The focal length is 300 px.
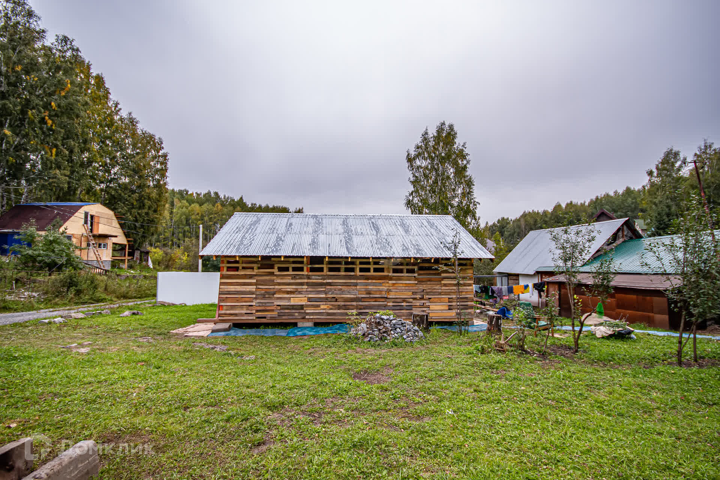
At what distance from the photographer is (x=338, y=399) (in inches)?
233

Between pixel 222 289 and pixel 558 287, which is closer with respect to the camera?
pixel 222 289

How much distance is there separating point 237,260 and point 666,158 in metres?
44.5

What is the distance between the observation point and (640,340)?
11.1m

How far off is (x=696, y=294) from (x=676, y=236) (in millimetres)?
1703

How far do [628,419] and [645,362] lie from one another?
471 centimetres

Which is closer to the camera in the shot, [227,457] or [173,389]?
[227,457]

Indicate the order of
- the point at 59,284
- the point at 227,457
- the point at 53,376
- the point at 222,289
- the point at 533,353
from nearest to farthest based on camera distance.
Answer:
the point at 227,457
the point at 53,376
the point at 533,353
the point at 222,289
the point at 59,284

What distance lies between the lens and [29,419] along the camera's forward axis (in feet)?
15.7

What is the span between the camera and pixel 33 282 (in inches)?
679

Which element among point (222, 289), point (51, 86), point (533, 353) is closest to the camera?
point (533, 353)

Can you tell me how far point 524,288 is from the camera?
2189 cm

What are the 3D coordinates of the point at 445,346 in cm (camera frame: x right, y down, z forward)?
(290, 362, 1016)

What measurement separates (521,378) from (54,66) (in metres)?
39.0

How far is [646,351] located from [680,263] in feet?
10.6

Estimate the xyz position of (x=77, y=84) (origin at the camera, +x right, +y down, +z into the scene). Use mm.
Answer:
(-25041, -13826, 26516)

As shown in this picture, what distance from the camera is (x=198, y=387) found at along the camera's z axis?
6.32 metres

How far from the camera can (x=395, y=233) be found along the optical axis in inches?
603

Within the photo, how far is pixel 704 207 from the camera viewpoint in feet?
25.7

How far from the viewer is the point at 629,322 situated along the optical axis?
51.4 ft

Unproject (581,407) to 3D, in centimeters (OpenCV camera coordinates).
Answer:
(413, 312, 557)

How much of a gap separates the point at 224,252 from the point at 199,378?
6791 mm
